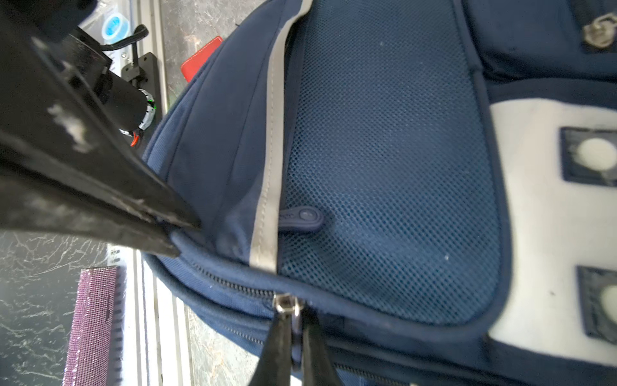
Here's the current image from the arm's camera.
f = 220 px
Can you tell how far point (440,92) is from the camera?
10.6 cm.
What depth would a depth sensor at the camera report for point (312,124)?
11.3 cm.
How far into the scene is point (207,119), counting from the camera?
12.1 cm.
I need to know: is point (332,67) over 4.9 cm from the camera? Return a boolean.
True
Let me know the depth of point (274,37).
13.4 cm.
